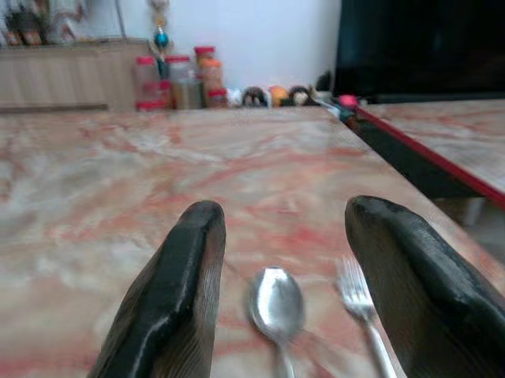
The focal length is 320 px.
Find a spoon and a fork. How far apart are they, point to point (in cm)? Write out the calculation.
Spoon: pixel (276, 305), depth ~ 24.0 cm
Fork: pixel (357, 298), depth ~ 25.6 cm
Offset across the image ~ 6.6 cm
Depth offset = 25.6 - 24.0 = 1.6 cm
Straight-line distance = sqrt(offset across the image**2 + depth offset**2) = sqrt(6.6**2 + 1.6**2) = 6.8 cm
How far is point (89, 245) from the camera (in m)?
0.338
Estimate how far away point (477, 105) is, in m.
0.893
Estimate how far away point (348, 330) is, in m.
0.236
